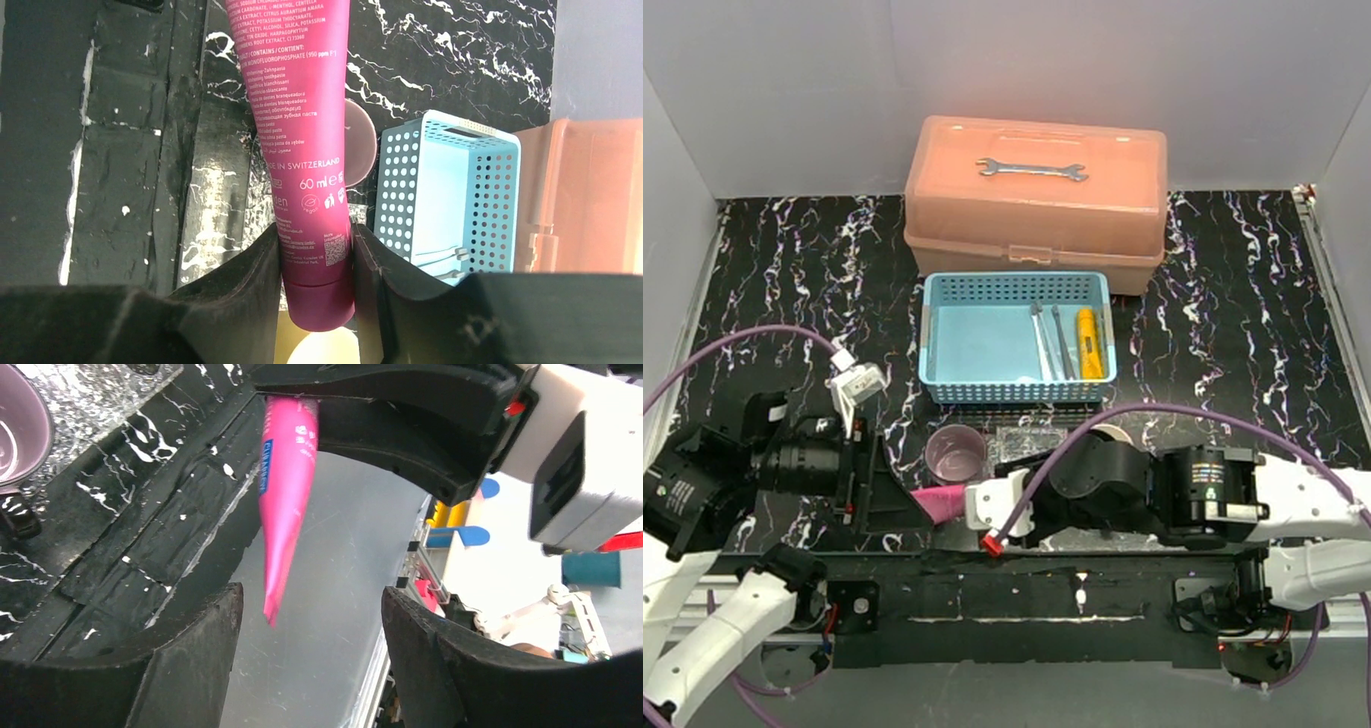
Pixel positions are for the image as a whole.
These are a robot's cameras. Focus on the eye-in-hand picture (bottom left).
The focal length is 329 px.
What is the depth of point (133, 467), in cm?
33.8
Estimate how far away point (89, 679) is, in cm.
4.8
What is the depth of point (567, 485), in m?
0.12
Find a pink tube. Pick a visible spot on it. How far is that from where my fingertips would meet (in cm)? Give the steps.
Where the fingertips would meet: pixel (310, 588), depth ≈ 14.9 cm
Pink tube: pixel (286, 477), depth ≈ 15.0 cm
Ahead = object depth - fingertip depth = 15.0 - 14.9 = 0.1 cm
Right of the fingertips ≈ -1.1 cm
Down from the fingertips ≈ -5.0 cm
Distance = sqrt(ahead^2 + right^2 + down^2) = sqrt(0.1^2 + (-1.1)^2 + (-5.0)^2) = 5.1 cm
